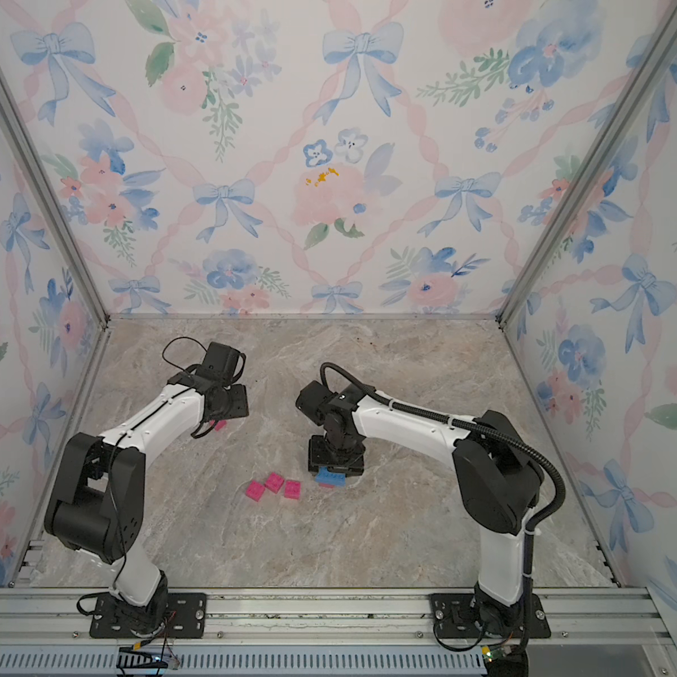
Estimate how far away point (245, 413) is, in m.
0.86
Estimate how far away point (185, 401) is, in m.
0.62
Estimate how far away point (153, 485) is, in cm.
91.3
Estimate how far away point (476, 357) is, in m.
1.15
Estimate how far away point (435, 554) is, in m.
0.83
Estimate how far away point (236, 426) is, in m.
1.00
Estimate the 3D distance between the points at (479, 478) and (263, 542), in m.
0.49
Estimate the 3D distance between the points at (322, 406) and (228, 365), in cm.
18.2
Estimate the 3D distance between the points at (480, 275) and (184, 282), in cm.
81.8
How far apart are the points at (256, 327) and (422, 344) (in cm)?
46.7
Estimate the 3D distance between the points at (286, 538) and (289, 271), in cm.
67.0
